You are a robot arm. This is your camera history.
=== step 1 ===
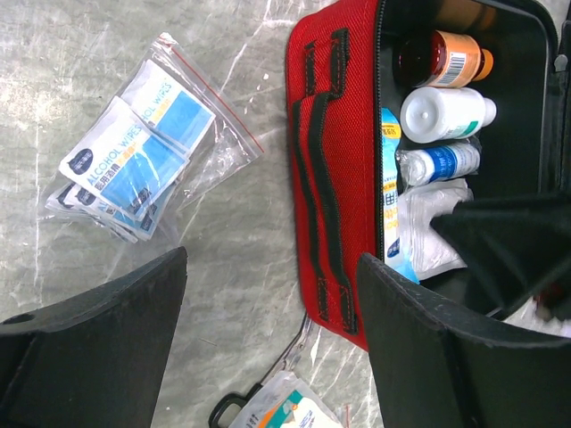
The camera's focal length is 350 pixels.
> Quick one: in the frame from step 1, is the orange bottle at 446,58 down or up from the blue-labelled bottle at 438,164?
up
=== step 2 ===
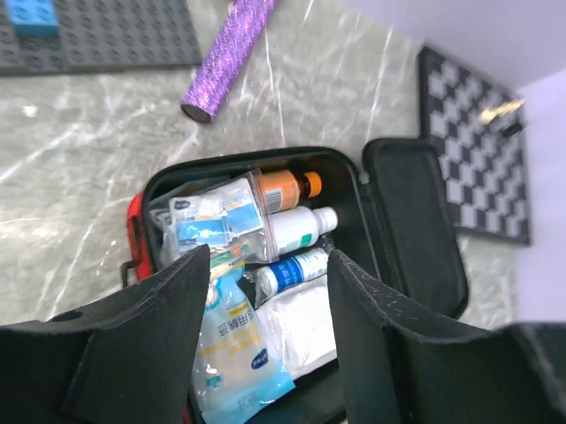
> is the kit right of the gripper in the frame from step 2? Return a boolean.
True
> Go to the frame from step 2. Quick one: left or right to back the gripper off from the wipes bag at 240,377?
right
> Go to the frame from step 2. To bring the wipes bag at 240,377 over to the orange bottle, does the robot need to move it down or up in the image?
up
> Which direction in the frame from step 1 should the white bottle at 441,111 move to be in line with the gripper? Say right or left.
left
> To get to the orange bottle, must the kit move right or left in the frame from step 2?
left
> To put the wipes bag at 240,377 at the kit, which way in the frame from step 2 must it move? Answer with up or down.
up
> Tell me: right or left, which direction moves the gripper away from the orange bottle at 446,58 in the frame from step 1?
left
